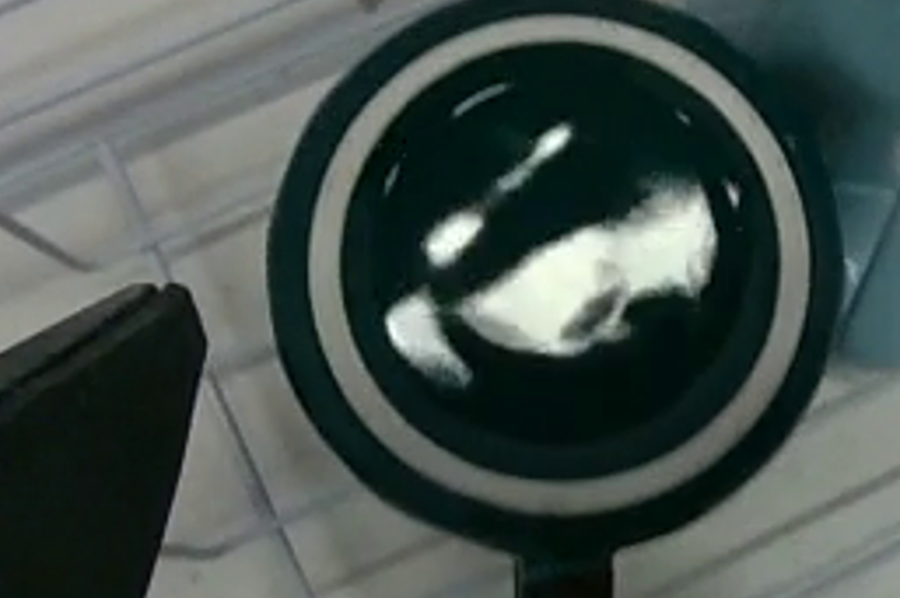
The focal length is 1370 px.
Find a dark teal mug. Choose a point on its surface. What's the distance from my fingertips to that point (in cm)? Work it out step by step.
Where the fingertips would meet: at (576, 380), depth ≈ 14.8 cm
Dark teal mug: at (555, 250), depth ≈ 19.1 cm
Ahead = object depth - fingertip depth = 19.1 - 14.8 = 4.3 cm
Right of the fingertips ≈ -0.5 cm
Down from the fingertips ≈ -1.1 cm
Distance = √(ahead² + right² + down²) = √(4.3² + (-0.5)² + (-1.1)²) = 4.5 cm
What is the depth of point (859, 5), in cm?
19.2
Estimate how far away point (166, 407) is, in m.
0.14
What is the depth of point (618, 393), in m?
0.19
